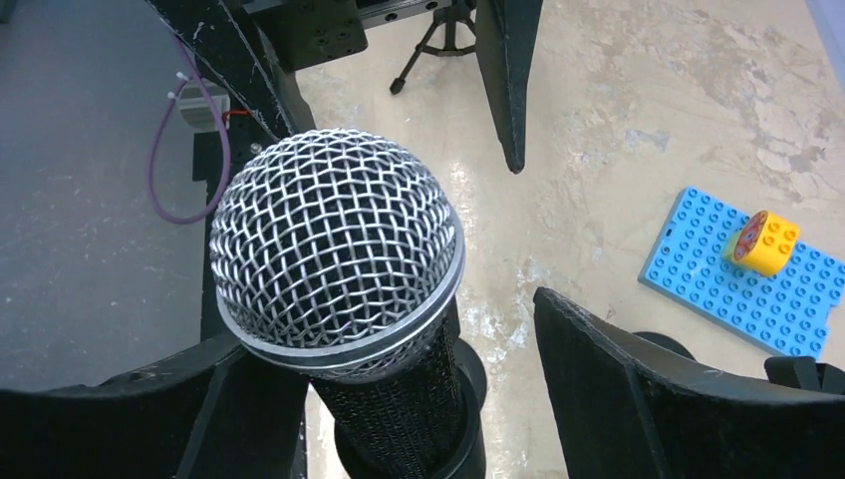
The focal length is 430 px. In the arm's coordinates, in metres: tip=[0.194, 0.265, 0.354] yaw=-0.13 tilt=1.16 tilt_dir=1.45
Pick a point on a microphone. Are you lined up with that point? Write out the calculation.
Microphone: pixel (368, 229)
Where the gripper would land if lowered straight down: (424, 322)
Offset right in the image ≈ -0.009 m
Offset up in the image ≈ 0.005 m
Image right, in the arm's axes = (cos(yaw), sin(yaw)) = (cos(-0.13), sin(-0.13)) = (0.992, -0.130)
Image up, in the arm's axes = (-sin(yaw), cos(yaw)) = (0.130, 0.992)
Move = offset right × image right + offset up × image up = -0.009 × (0.992, -0.130) + 0.005 × (0.130, 0.992) = (-0.008, 0.006) m
New position = tip + move = (0.194, 0.265) + (-0.008, 0.006) = (0.186, 0.271) m
Length of the move = √((-0.008)² + 0.006²) = 0.010 m
Lined up (within 0.02 m)? 0.010 < 0.02, so yes
